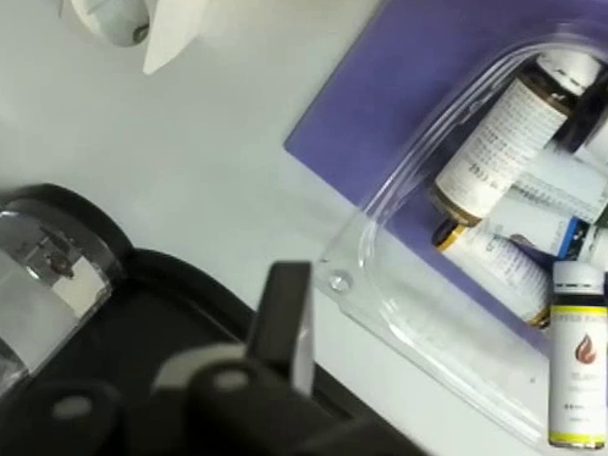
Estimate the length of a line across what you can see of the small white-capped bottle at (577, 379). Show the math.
Actual size ≈ 7.7 cm
Endpoints: (577, 447), (579, 262)
Size in pixels = sqrt((579 - 577)^2 + (447 - 262)^2) = 185 px
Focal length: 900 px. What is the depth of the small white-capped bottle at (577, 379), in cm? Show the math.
Distance from the camera = focal length * actual size / size in pixels = 900 * 7.7 / 185 = 37.5 cm
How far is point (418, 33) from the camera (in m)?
0.37
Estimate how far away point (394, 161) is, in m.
0.41
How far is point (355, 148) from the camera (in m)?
0.42
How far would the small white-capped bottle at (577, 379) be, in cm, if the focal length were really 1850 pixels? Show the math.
Distance from the camera = focal length * actual size / size in pixels = 1850 * 7.7 / 185 = 77.0 cm
